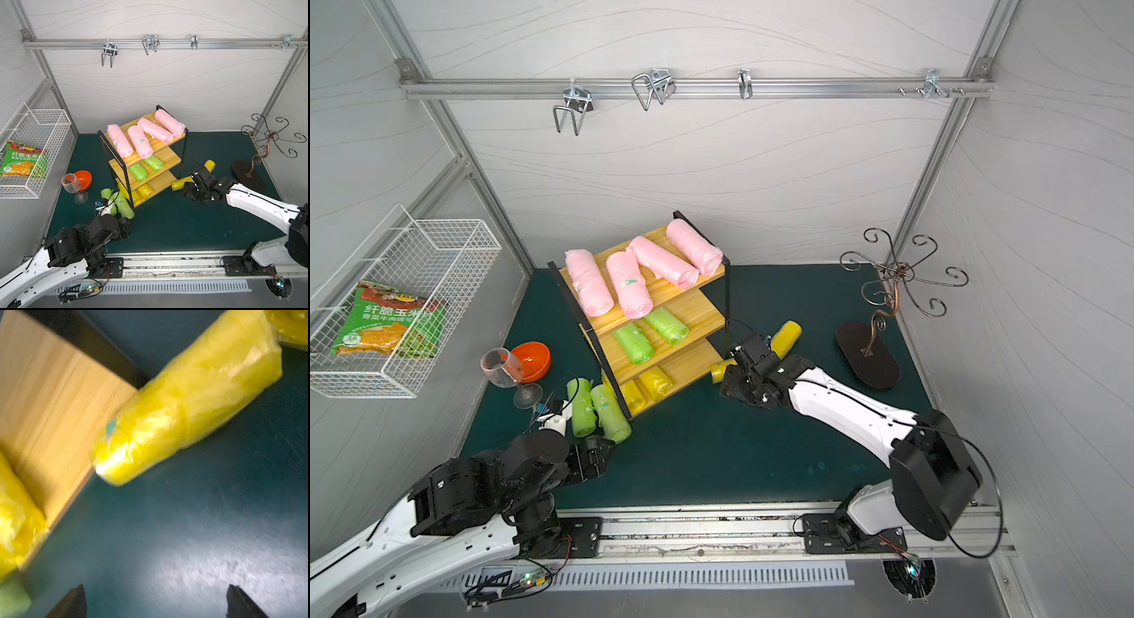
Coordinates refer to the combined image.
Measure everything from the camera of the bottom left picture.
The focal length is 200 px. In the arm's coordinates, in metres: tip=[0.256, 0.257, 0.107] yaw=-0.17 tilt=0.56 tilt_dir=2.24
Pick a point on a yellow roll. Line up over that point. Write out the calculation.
Yellow roll: at (188, 406)
Spot straight below the gripper: (196, 536)
Offset right in the image ≈ 0.002 m
Offset up in the image ≈ 0.095 m
Image right, in the arm's axes = (cos(yaw), sin(yaw)) = (cos(-0.17), sin(-0.17)) = (0.986, -0.169)
Image up, in the arm's axes = (-sin(yaw), cos(yaw)) = (0.169, 0.986)
Move = offset right · image right + offset up · image up = 0.002 · (0.986, -0.169) + 0.095 · (0.169, 0.986) = (0.018, 0.093) m
New position = tip + move = (0.256, 0.257) + (0.018, 0.093) = (0.274, 0.350) m
Length of the move = √(0.018² + 0.093²) = 0.095 m
Lined up before moving (within 0.02 m)? 0.095 ≥ 0.02, so no
